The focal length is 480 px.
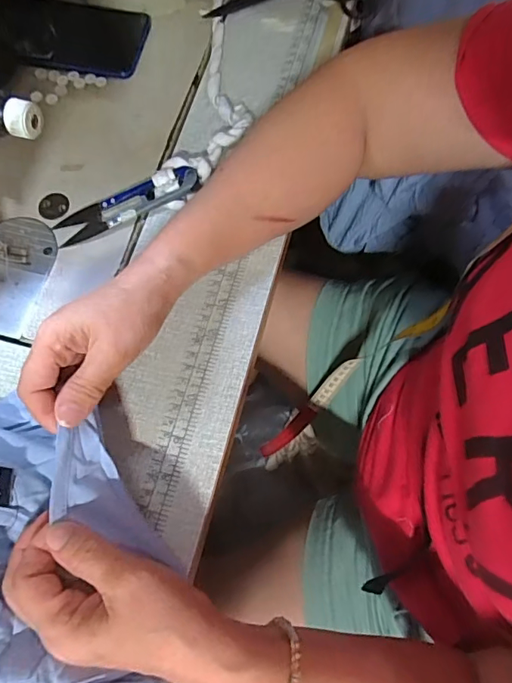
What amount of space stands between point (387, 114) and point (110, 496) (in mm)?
313

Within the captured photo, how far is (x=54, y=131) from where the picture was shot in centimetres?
42.1

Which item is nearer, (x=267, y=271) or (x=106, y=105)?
(x=267, y=271)

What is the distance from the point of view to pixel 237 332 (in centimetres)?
35.7

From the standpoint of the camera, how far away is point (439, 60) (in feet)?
0.998

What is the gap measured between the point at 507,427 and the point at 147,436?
22.7 cm

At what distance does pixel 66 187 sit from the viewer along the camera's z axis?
40.0cm

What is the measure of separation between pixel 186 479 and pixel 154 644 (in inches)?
3.92

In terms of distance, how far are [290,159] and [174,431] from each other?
20.7 centimetres

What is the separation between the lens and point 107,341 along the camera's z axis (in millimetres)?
288

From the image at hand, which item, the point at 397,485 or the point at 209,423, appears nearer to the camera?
the point at 209,423

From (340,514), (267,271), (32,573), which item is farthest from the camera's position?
(340,514)

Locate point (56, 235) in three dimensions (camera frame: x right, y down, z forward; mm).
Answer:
(-158, -84, 382)

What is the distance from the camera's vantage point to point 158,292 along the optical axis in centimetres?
30.4

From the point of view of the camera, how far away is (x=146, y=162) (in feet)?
1.339

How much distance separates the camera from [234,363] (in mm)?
348

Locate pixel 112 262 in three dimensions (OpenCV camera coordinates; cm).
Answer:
(-11.4, -6.2, 38.1)

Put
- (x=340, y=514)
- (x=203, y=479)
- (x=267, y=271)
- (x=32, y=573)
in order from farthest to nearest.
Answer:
(x=340, y=514) → (x=267, y=271) → (x=203, y=479) → (x=32, y=573)

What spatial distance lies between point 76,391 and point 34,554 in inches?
3.53

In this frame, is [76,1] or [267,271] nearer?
[267,271]

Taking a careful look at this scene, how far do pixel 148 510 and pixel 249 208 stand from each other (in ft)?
0.703

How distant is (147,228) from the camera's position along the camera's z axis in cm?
38.7

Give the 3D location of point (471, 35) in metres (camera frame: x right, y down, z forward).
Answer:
(0.131, -0.185, 0.285)
